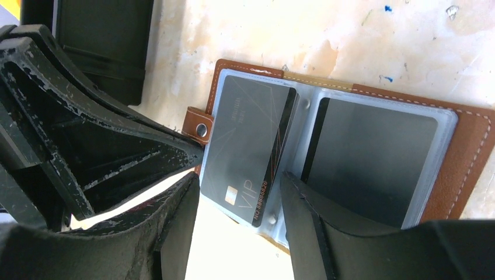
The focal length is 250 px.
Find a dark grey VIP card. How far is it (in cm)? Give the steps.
Position in the image: (257, 102)
Opposite edges: (229, 210), (261, 81)
Size in the image = √((261 - 229)² + (210 - 81)²) = 133 px
Physical size ≈ 8.6 cm
Depth = focal length × physical size / size in the image = 250 × 8.6 / 133 = 16.2 cm
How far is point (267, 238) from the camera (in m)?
0.161
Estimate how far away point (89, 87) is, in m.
0.143
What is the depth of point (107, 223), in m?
0.077
